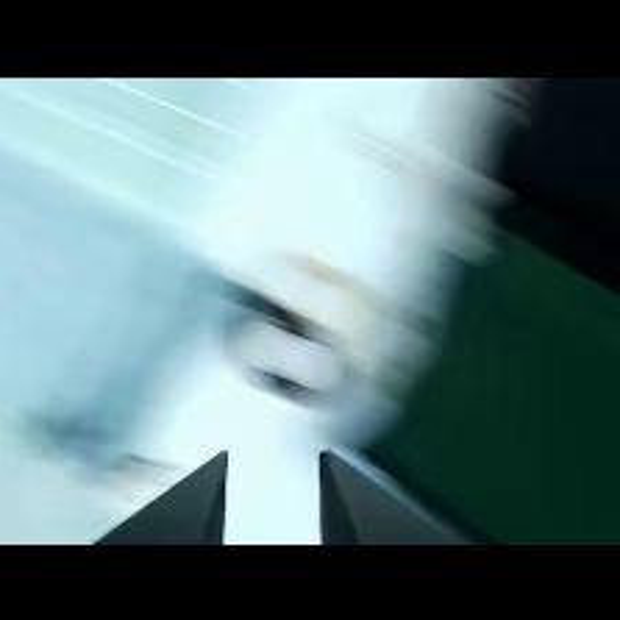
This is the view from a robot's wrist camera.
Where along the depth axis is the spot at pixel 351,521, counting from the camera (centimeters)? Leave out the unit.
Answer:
14.9
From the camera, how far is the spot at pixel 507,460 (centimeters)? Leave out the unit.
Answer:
41.4
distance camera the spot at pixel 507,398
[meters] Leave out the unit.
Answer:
0.435
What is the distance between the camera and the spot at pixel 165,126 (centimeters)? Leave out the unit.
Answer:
56.7
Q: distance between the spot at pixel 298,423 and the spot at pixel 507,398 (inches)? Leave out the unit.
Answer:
5.5
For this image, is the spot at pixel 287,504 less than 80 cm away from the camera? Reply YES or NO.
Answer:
YES.
